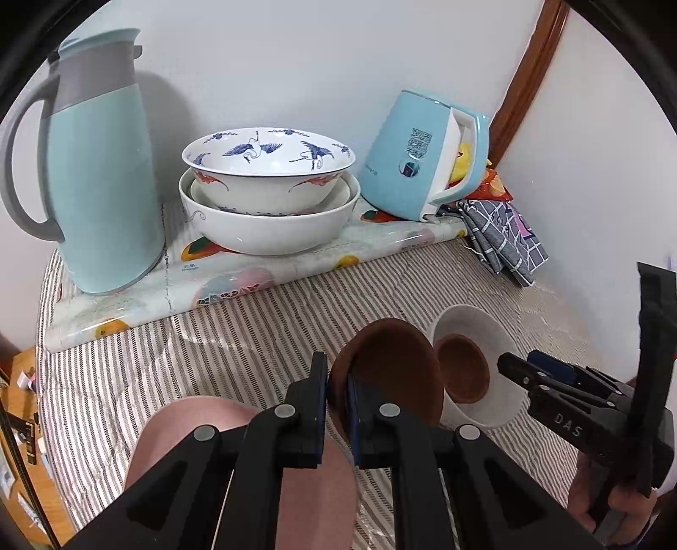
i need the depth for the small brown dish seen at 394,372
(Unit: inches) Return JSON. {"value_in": 5.3}
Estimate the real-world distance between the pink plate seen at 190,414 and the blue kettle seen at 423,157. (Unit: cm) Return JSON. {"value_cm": 38.9}
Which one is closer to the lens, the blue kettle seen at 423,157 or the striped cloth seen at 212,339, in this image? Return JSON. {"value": "striped cloth"}
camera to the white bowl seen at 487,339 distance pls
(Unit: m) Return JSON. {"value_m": 0.235}
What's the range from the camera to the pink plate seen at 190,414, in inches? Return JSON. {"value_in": 5.3}
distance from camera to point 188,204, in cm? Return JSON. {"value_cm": 19.1}
